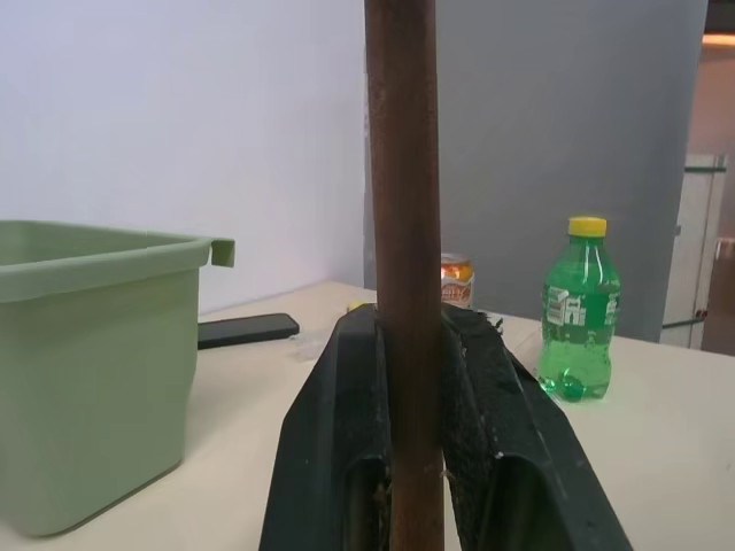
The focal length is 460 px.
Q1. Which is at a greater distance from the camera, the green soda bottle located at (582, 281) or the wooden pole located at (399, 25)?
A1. The green soda bottle.

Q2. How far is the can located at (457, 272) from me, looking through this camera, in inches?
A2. About 17.6 in.

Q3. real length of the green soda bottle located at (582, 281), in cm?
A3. About 15.8 cm.

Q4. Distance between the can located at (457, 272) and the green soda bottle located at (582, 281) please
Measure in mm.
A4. About 116 mm.

